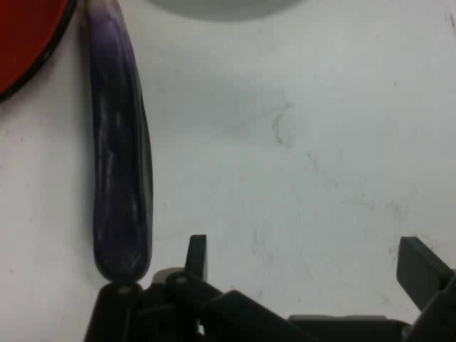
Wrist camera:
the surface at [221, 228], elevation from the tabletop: 0 inches.
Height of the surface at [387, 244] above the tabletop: 0 inches.
